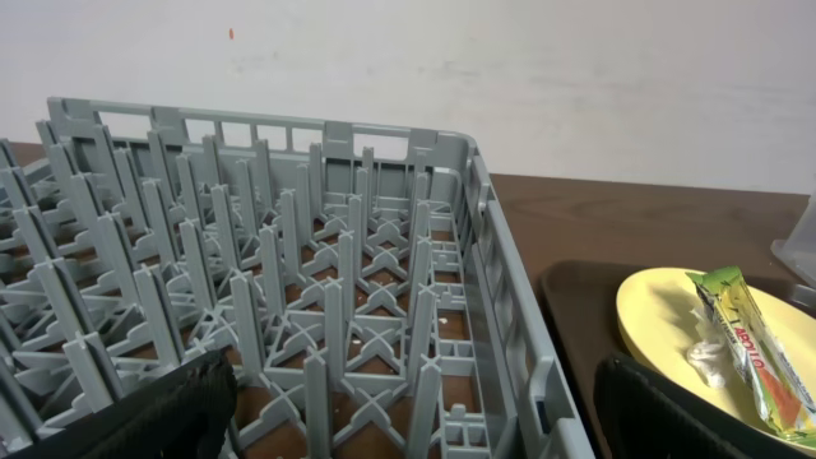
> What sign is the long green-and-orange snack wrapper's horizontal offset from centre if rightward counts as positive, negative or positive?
positive
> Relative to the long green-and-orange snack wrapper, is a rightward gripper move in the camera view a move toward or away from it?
toward
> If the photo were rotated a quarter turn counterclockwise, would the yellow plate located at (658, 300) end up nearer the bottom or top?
top
